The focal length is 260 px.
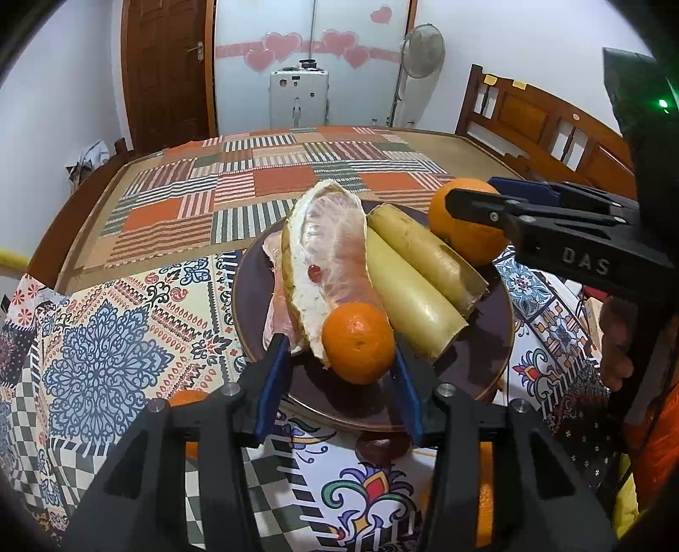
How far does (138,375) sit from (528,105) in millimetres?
1603

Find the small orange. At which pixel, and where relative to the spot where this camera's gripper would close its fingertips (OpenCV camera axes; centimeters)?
[357, 342], offset (0.7, -1.0, -3.7)

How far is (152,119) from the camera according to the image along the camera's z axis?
163.8cm

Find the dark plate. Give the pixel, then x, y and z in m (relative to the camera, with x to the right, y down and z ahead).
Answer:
(501, 340), at (0.105, 0.043, 0.143)

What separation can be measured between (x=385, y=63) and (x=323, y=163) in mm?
1587

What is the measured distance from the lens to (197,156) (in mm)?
808

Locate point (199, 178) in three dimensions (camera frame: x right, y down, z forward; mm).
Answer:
(-433, -293, 682)

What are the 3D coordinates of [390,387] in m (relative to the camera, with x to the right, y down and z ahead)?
(0.027, 0.061, 0.128)

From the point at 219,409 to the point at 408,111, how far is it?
2.245 m

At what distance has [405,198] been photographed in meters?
0.675

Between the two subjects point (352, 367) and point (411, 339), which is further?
point (411, 339)

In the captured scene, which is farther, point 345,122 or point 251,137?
point 345,122

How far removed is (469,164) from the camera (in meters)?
0.991

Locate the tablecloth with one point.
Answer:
(106, 340)

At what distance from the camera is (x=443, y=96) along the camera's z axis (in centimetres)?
142.0

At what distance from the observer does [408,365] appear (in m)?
0.087

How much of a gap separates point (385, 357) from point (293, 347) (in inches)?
2.15

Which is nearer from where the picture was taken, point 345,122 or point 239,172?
point 239,172

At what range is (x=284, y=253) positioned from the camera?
135 millimetres

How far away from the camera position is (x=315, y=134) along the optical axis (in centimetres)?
100.8
